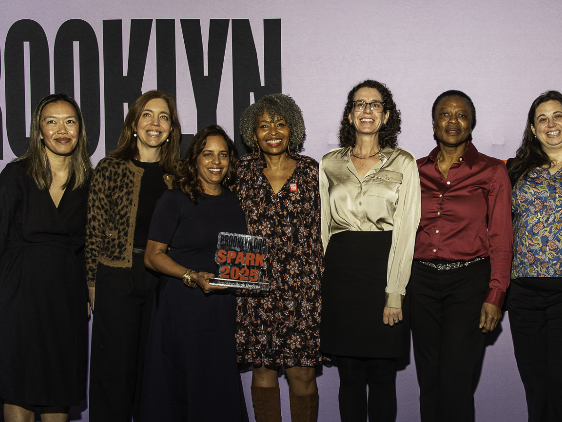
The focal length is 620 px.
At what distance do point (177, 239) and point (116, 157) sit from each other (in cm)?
59

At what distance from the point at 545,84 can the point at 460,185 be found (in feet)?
3.53

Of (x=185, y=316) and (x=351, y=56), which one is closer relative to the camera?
(x=185, y=316)

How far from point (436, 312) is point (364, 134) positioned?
0.96 meters

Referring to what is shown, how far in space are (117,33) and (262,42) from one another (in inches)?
34.0

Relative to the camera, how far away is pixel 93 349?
3.20 m

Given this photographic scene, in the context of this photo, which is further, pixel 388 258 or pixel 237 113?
pixel 237 113

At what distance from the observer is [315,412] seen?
320cm

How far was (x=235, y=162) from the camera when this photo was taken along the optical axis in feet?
10.4

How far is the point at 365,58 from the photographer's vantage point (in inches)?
144

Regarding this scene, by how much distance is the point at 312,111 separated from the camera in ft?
12.1

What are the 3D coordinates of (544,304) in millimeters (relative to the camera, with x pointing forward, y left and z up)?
(2904, -1278, -453)

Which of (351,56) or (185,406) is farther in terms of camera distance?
(351,56)

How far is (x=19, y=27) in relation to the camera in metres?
3.92

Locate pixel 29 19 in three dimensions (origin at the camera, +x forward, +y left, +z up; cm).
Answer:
(391, 148, 113)

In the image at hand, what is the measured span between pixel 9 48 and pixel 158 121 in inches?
50.4

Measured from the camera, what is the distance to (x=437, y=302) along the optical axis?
296 centimetres

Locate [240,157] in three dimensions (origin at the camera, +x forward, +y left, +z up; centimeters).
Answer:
(341, 21, 29)

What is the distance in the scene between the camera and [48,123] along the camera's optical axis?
3.33 m

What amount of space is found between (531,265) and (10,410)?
273 cm

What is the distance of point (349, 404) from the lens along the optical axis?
307cm
